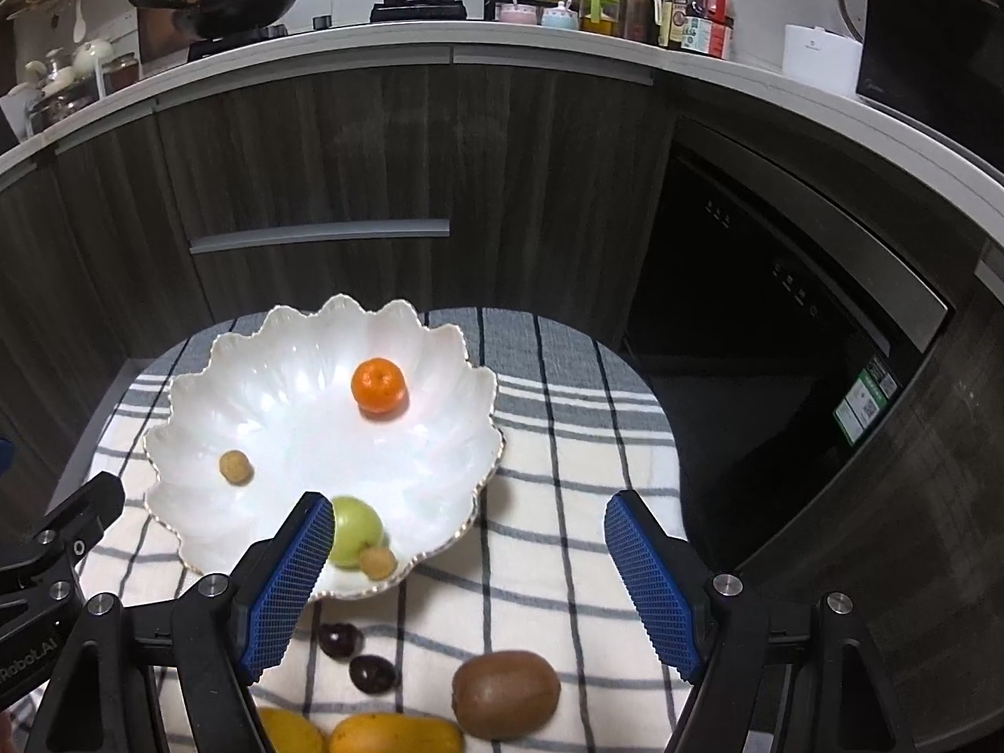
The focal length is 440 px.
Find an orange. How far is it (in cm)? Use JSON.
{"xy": [378, 386], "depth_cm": 36.0}
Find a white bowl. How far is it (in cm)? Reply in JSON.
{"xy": [322, 430], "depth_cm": 37.1}
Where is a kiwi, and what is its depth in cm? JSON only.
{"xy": [506, 694], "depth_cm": 18.9}
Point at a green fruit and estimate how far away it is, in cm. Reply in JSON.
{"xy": [357, 529], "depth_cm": 26.7}
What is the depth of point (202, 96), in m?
0.57
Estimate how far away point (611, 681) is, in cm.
22.7
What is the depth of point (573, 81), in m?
0.61
